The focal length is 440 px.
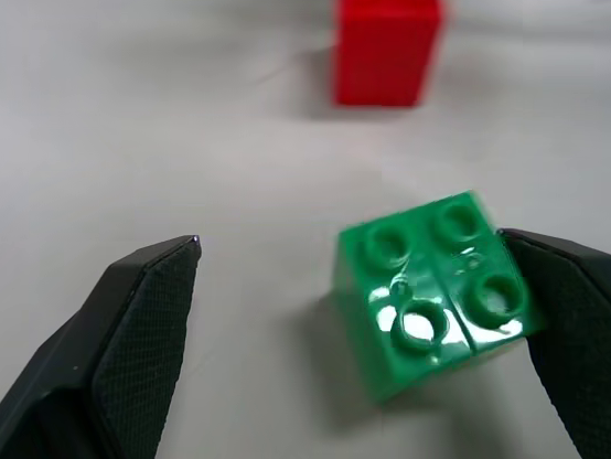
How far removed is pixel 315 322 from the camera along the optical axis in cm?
11.1

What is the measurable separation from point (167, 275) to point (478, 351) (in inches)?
2.38

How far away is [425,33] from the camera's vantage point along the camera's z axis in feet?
0.40

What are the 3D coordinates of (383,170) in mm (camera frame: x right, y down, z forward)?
(24, -18, 134)

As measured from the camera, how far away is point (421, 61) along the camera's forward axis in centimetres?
12.9

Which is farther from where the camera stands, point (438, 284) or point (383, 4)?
point (383, 4)

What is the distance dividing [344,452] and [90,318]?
0.06 m

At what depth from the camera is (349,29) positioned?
0.12 metres

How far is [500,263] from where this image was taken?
0.09 m

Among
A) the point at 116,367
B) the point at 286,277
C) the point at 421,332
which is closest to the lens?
the point at 116,367

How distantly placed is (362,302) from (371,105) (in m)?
0.08

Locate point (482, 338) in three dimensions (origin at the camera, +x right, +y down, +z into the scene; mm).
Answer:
(34, 21, 82)

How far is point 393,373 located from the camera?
0.08 metres

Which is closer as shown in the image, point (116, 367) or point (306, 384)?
point (116, 367)

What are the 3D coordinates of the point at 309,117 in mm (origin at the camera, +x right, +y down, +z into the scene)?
(1, -37, 142)

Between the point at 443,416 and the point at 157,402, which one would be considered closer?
the point at 157,402

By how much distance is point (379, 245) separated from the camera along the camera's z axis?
0.304ft

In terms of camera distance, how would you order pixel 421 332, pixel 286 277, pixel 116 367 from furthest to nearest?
pixel 286 277, pixel 421 332, pixel 116 367

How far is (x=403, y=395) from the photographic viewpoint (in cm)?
10.2

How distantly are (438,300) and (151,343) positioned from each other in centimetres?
5.4

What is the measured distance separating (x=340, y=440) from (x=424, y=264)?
0.04 meters

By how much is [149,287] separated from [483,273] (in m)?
0.06

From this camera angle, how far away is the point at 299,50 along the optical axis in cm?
15.3
